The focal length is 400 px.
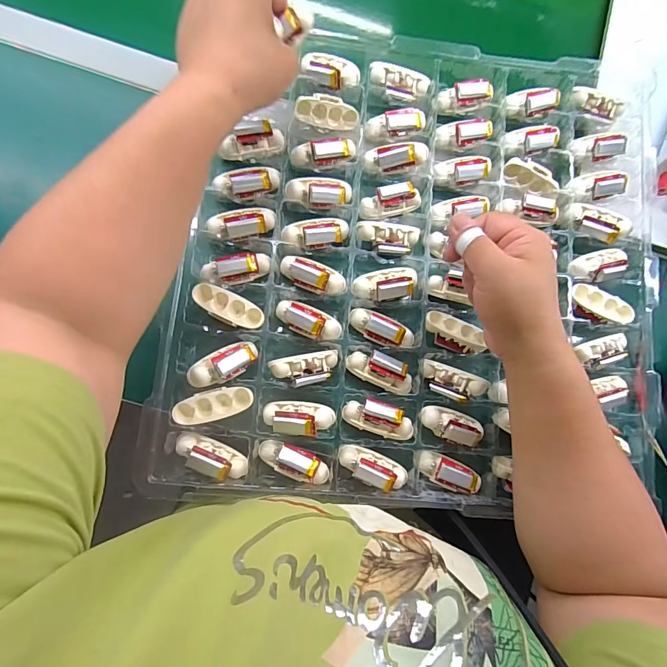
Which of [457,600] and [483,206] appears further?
[483,206]

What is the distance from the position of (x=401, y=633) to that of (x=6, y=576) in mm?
190

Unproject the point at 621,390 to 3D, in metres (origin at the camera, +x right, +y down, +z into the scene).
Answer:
(0.268, 0.054, 0.355)

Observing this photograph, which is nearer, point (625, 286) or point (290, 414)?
point (290, 414)

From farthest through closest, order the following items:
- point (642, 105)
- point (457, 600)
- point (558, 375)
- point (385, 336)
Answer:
point (642, 105) > point (385, 336) > point (558, 375) > point (457, 600)

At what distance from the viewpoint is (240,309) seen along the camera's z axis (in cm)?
36.9

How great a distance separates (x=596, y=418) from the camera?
27.3 centimetres

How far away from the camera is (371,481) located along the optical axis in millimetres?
331

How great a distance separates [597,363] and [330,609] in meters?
0.324

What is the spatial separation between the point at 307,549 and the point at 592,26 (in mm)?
708

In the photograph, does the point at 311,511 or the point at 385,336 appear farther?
the point at 385,336

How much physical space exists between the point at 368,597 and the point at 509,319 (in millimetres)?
204

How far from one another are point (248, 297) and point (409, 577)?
261mm

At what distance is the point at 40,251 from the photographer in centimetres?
24.2

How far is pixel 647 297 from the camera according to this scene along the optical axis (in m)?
0.369

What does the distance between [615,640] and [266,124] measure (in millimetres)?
490

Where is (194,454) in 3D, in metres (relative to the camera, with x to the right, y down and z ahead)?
(-0.115, 0.102, 0.326)

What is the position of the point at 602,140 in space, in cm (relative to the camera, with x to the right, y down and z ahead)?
(27.3, -19.3, 41.0)

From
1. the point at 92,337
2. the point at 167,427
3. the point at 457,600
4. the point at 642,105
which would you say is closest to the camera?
the point at 457,600

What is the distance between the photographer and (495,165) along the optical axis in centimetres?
41.4

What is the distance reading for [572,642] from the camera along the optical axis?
0.239 metres

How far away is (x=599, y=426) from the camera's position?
27.2 cm

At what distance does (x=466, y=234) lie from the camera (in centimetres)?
29.6
